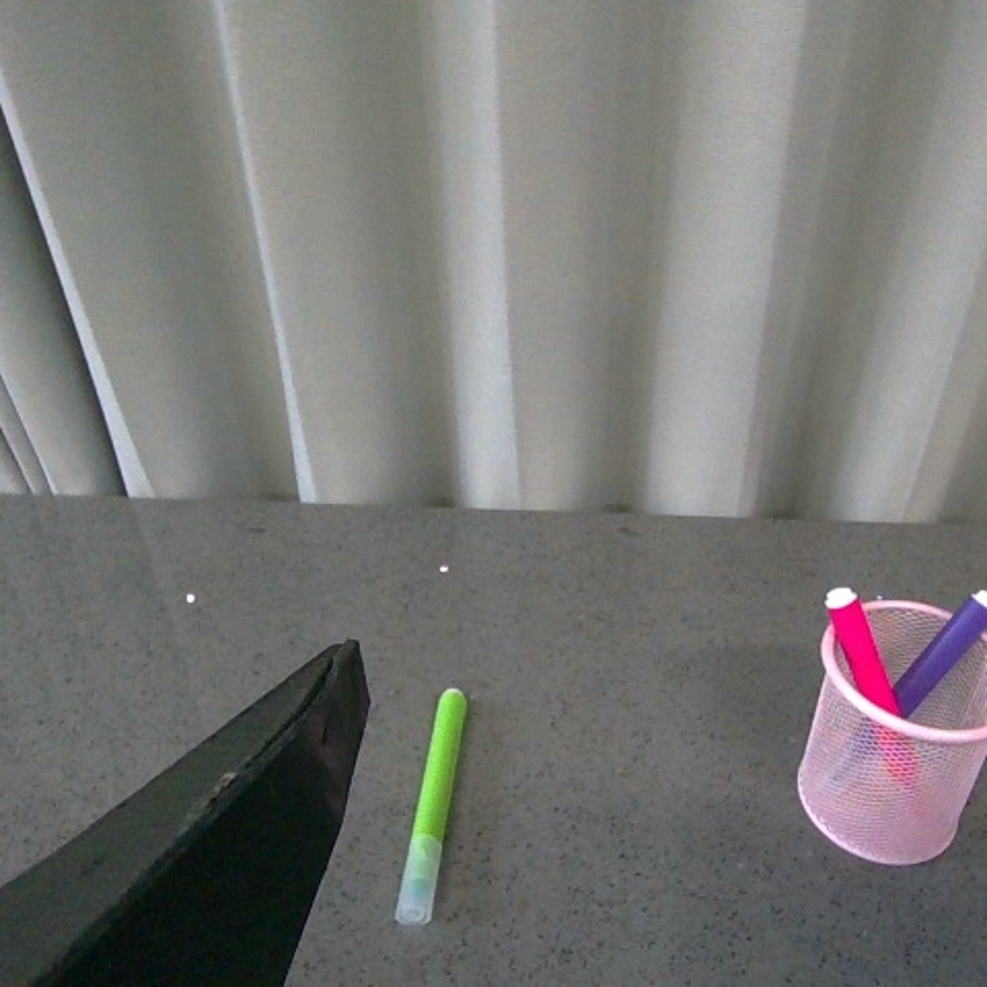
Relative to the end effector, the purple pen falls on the right.
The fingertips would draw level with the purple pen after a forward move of 202 mm.
